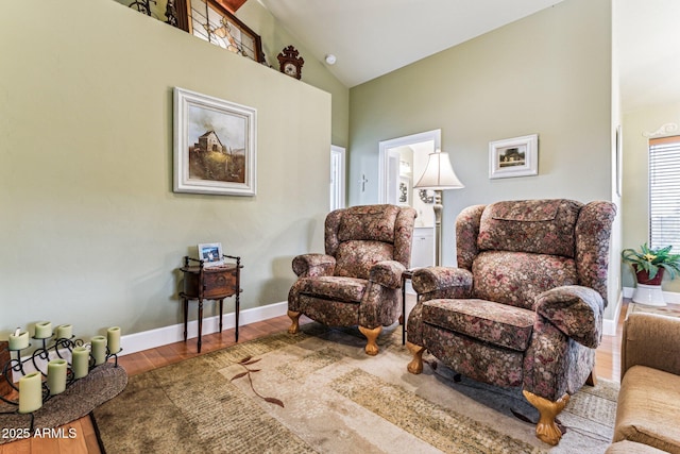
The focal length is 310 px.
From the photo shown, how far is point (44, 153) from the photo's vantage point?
2018 millimetres

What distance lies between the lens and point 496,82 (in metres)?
3.34

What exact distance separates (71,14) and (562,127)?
156 inches

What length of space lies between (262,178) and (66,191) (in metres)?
1.52

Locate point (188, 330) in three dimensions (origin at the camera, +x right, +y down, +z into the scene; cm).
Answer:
(-128, 87, 267)

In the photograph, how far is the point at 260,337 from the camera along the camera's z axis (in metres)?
2.67

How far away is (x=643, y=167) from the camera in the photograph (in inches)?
156

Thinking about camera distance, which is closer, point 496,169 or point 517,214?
point 517,214

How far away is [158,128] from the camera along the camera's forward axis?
250cm

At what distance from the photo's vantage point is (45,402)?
1401mm

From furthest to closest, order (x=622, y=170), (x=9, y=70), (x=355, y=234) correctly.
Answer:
1. (x=622, y=170)
2. (x=355, y=234)
3. (x=9, y=70)

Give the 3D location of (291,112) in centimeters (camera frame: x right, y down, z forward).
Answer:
(-52, -124, 341)

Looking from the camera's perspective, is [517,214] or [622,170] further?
[622,170]

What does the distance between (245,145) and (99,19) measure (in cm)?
131

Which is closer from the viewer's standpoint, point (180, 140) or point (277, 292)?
point (180, 140)

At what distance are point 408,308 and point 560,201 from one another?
6.39 feet

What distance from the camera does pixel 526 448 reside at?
1.35 metres

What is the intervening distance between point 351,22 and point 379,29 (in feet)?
1.12

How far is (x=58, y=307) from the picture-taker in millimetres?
2092

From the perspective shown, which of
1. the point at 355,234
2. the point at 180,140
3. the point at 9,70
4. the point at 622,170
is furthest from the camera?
the point at 622,170

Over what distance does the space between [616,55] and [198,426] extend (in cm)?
430

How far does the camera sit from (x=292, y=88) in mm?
3420

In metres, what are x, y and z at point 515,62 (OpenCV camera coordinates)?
(1.79, -1.68, 3.20)
